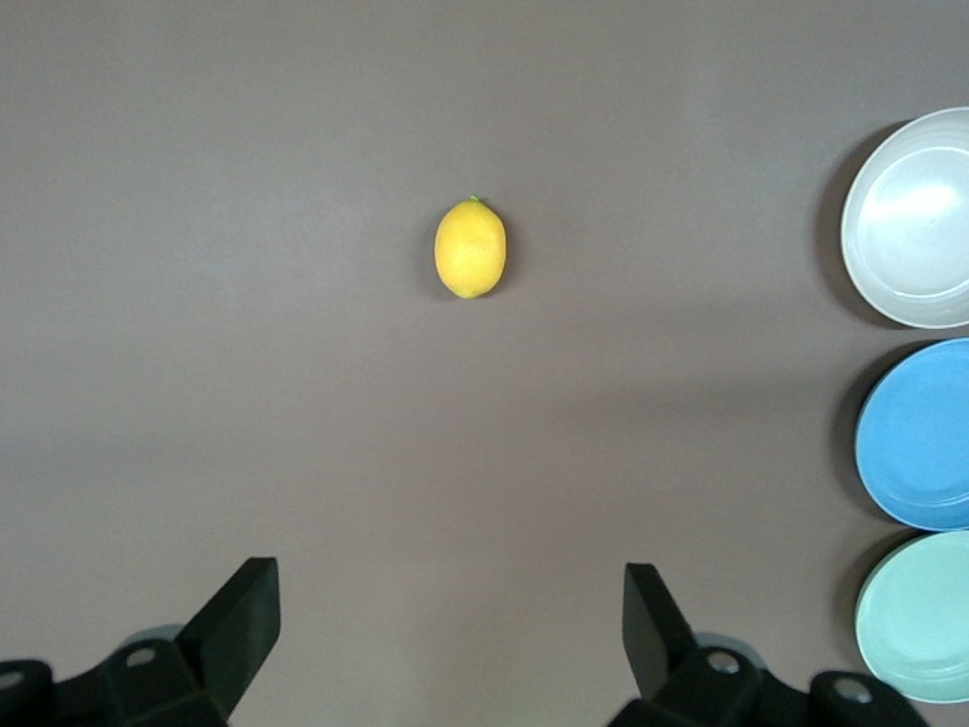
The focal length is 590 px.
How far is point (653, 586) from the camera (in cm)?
13.6
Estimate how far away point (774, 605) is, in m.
0.632
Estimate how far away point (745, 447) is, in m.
0.601
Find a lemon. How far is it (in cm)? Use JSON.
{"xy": [470, 243], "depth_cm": 52.3}
